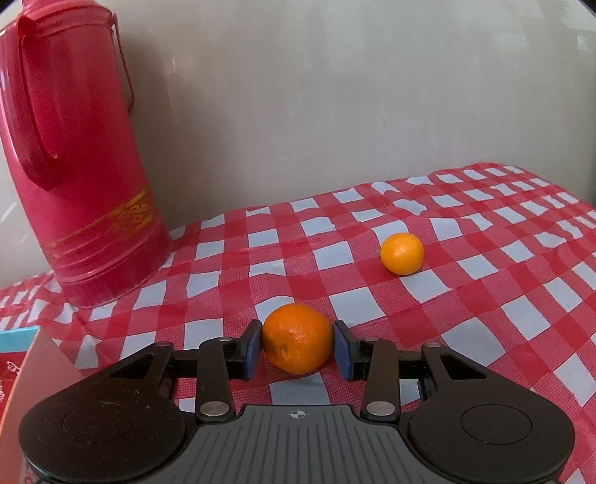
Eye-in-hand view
1. Which is farther out, pixel x=387, y=280 or pixel x=491, y=84? Answer in a sentence.
Pixel x=491, y=84 is deeper.
2. Which is farther out, pixel x=278, y=162 or the table at x=487, y=285? Answer in a sentence.
Pixel x=278, y=162 is deeper.
3. Which is farther out, pixel x=333, y=280 or pixel x=188, y=256? Answer in a sentence.
Pixel x=188, y=256 is deeper.
